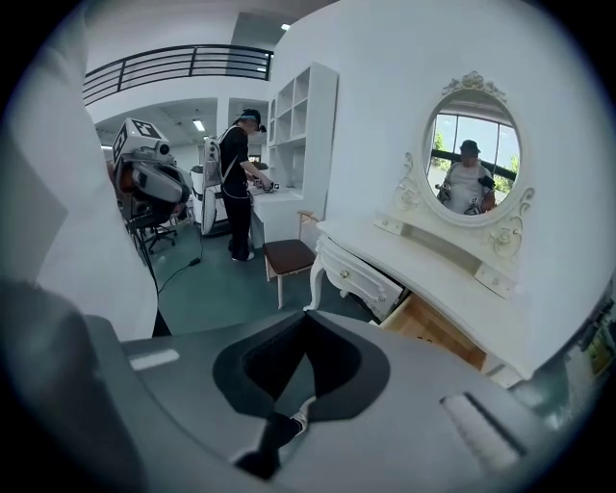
estimated 3D distance, pixel [222, 311] to pixel [295, 274]	83.0 cm
closer to viewer pixel [222, 311] vs pixel [295, 274]	pixel [222, 311]
closer to viewer pixel [219, 162] vs pixel [185, 314]	pixel [185, 314]
dist pixel [265, 290] to pixel [185, 314]	79.1 cm
depth at pixel [279, 237]	135.2 cm
line length pixel [219, 162] to pixel [279, 237]	93.5 cm
